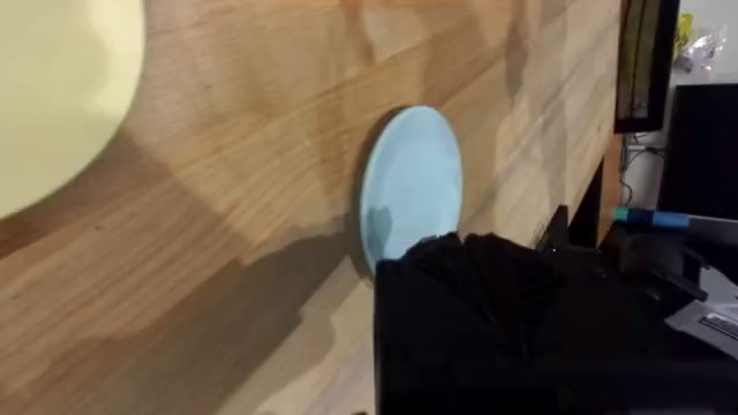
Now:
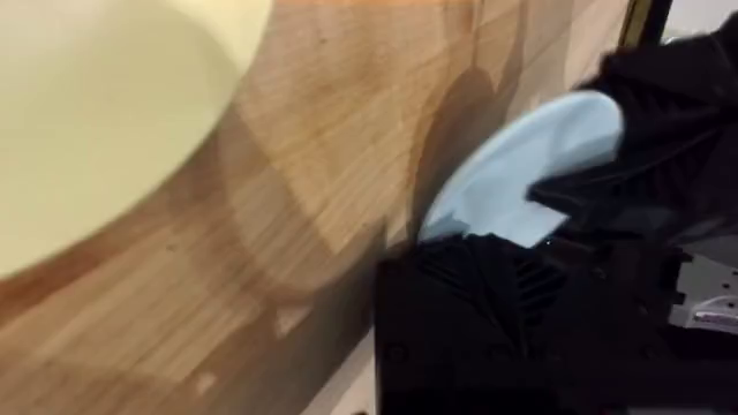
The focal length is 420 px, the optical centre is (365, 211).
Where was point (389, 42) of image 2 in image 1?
[277, 81]
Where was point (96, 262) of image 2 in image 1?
[44, 233]
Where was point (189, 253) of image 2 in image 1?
[115, 232]
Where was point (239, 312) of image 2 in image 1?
[166, 280]
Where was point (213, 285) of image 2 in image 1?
[139, 257]
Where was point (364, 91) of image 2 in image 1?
[259, 118]
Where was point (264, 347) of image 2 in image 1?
[196, 311]
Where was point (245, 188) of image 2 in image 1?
[155, 189]
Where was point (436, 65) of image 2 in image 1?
[337, 93]
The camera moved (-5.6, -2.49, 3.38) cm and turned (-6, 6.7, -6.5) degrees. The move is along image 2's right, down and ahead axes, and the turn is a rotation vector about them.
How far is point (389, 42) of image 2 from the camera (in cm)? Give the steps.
Same point in image 1: (277, 81)
Lens distortion: small
With the camera's turn undone = (277, 81) rotated by (6, -6.7, 6.5) degrees = (239, 13)
Disparity in x = 239 - 389 = -150 px
Pixels from centre = 239 - 365 = -126 px
Depth = (focal length × move right - pixels from centre × move ahead) / disparity = (420 × (-5.6) - (-126) × 3.38) / (-150) = (-2352 - (-425.88)) / (-150) = -1926.12 / (-150) = 12.8 cm
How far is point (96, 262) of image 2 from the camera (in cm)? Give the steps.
Same point in image 1: (44, 233)
Lens distortion: small
With the camera's turn undone = (44, 233) rotated by (6, -6.7, 6.5) degrees = (-42, 145)
Disparity in x = -42 - 96 = -138 px
Pixels from centre = -42 - 365 = -407 px
Depth = (focal length × move right - pixels from centre × move ahead) / disparity = (420 × (-5.6) - (-407) × 3.38) / (-138) = (-2352 - (-1375.66)) / (-138) = -976.34 / (-138) = 7.1 cm
